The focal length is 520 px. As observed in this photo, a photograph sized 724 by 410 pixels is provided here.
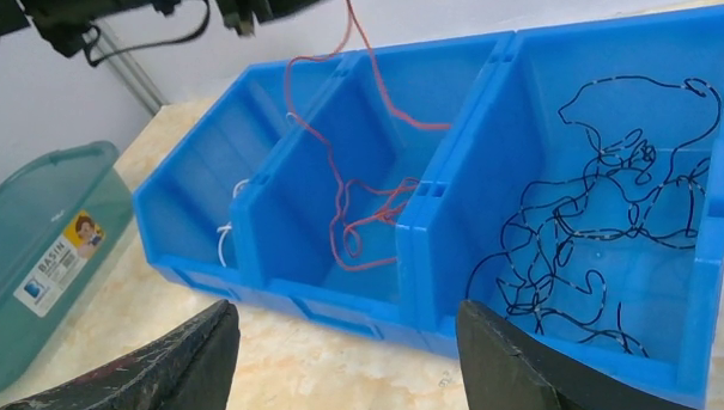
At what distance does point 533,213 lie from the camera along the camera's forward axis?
40.6 cm

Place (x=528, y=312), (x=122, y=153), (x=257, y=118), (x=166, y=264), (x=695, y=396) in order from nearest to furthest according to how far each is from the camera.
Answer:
(x=695, y=396)
(x=528, y=312)
(x=166, y=264)
(x=257, y=118)
(x=122, y=153)

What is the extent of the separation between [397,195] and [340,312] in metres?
0.166

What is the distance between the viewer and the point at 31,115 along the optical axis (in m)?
0.796

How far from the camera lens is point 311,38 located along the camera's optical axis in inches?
30.36

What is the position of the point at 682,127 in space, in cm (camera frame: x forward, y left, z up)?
(36.3, -22.5, 5.4)

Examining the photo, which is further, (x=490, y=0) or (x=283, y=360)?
(x=490, y=0)

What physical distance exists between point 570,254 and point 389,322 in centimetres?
14.2

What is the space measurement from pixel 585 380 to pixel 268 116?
545mm

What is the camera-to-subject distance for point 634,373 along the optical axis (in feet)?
0.811

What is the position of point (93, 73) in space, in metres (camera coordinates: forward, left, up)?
(0.888, 0.454, 0.222)

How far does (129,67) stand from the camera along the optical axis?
91.5cm

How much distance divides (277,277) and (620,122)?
291 mm

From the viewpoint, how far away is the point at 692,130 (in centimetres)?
35.9

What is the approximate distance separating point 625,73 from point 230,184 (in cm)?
38.4

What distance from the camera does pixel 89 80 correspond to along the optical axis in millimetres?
879

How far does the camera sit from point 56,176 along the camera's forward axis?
2.516 ft

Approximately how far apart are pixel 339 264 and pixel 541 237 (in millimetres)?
175

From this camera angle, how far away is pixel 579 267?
1.174 feet

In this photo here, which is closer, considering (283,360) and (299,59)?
(283,360)

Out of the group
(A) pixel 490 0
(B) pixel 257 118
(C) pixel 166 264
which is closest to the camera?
(C) pixel 166 264

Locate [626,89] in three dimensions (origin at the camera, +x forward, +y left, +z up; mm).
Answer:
(379, -192, 84)

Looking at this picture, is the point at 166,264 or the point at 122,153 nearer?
the point at 166,264
